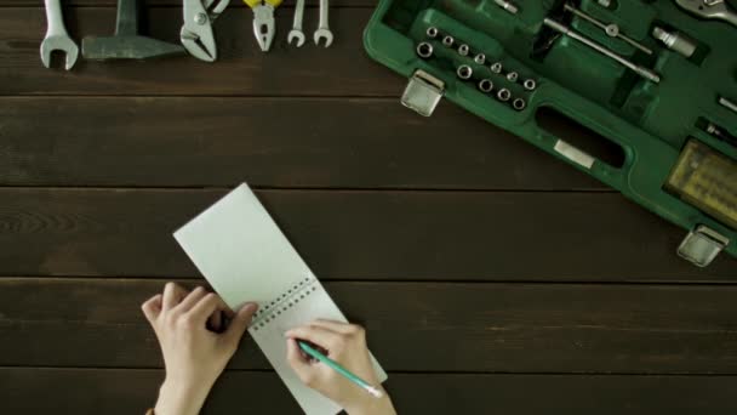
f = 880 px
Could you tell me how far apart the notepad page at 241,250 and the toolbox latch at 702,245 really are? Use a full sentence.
Measured in 3D, the distance from the notepad page at 241,250 to the toolbox latch at 702,245 is 56.0 centimeters.

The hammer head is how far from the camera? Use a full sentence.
Measured from the camera, the hammer head is 107.1 centimeters away.

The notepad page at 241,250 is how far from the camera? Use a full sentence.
By my estimate, the notepad page at 241,250 is 108.6 centimeters from the camera.

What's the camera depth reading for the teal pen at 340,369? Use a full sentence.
The depth of the teal pen at 340,369 is 100.8 centimeters.

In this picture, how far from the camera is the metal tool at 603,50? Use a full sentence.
The camera's distance to the metal tool at 603,50 comes out to 105.1 centimeters.

